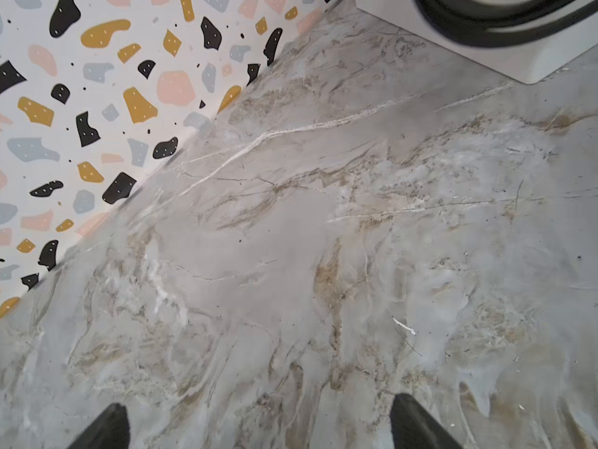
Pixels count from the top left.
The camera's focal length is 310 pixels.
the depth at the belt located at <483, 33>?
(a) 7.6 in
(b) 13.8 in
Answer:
(b)
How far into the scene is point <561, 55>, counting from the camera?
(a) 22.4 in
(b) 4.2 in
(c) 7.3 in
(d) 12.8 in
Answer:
(d)
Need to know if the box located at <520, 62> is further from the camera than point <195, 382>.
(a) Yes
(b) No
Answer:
(a)
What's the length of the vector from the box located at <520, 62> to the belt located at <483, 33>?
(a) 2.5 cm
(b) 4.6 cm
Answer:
(b)
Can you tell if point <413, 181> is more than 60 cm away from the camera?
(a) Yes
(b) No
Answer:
(b)
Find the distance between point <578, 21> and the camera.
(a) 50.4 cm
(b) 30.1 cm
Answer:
(b)
